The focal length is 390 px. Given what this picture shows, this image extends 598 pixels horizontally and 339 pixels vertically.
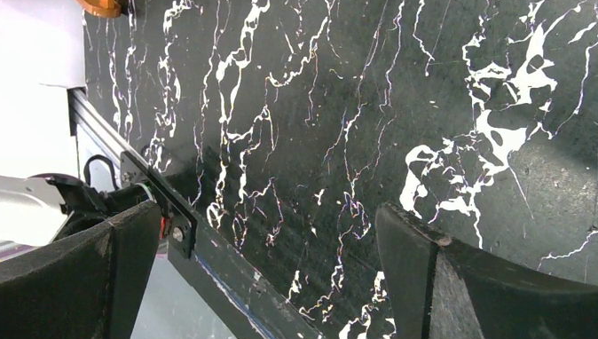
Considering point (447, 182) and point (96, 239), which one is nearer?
point (96, 239)

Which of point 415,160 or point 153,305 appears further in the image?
point 153,305

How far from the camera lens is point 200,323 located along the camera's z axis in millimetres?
544

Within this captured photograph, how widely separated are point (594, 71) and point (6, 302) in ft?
0.775

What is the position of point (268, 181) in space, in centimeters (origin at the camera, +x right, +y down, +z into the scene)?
(-3.0, 1.1, 36.8)

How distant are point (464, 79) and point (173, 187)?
15.59 inches

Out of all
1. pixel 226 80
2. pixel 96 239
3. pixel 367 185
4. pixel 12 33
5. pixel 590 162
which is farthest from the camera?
pixel 12 33

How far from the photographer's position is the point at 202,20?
1.239 feet

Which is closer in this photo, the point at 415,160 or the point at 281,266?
the point at 415,160

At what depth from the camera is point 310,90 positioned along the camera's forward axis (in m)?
0.306

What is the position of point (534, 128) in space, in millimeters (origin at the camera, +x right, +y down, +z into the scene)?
(126, -22, 208)

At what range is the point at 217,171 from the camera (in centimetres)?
42.2

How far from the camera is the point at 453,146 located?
0.786 feet

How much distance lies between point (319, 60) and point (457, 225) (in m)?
0.153

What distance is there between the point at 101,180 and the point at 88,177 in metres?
0.052

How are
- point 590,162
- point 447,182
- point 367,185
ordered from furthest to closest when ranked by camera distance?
point 367,185 > point 447,182 > point 590,162

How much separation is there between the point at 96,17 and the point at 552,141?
58.8 centimetres

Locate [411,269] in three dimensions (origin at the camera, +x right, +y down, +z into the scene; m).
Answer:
(0.032, 0.028, 0.111)

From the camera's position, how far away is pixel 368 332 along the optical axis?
32.6 centimetres

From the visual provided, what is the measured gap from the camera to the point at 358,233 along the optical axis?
1.011ft

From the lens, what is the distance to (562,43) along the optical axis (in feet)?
0.625

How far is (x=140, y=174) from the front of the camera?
1.822 feet

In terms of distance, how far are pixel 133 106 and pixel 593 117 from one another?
50.9 cm
